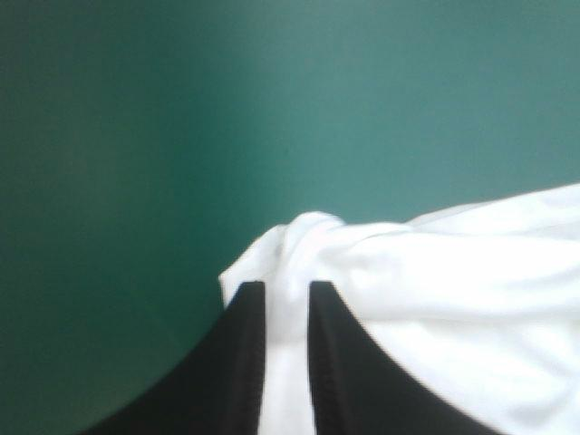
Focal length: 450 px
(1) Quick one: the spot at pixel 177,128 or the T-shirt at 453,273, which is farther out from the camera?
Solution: The spot at pixel 177,128 sits farther back.
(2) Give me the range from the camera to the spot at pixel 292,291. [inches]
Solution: Maybe 9.0in.
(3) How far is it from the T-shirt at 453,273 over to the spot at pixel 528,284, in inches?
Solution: The distance is about 1.3in.
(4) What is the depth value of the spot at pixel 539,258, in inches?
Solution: Its depth is about 8.4in.
